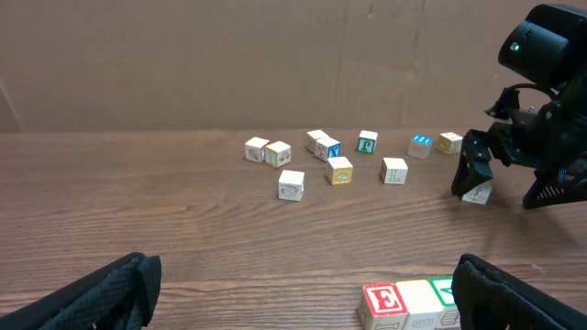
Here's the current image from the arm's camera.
Lining my fingers up with the green block at [441, 283] takes a sideways move of 5.1 in right.
With respect to the gripper tips, the lateral displacement of the white teal-sided wooden cube at [420, 299] is 4.1 in right.
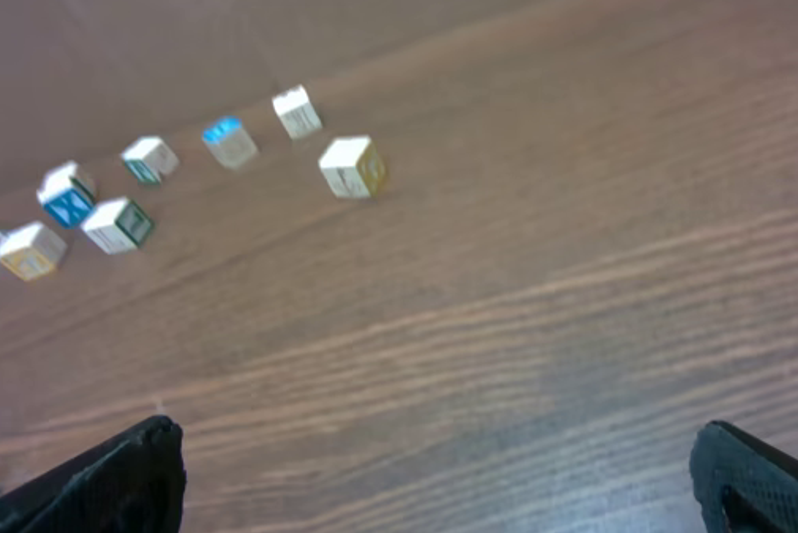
Lining my fingers up with the whitish cube at [353, 168] takes a sideways move of 2.5 in left.
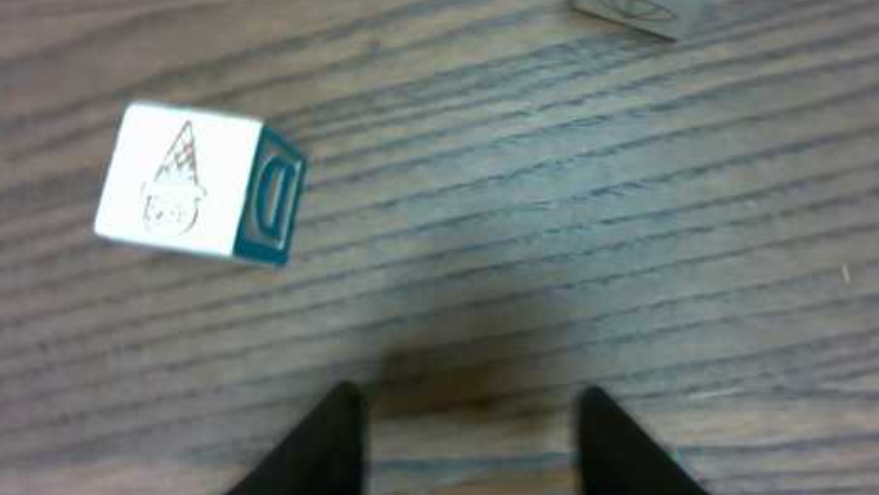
Lining my fingers up with the white teal-sided wooden cube at [206, 175] takes a sideways move of 2.3 in left.
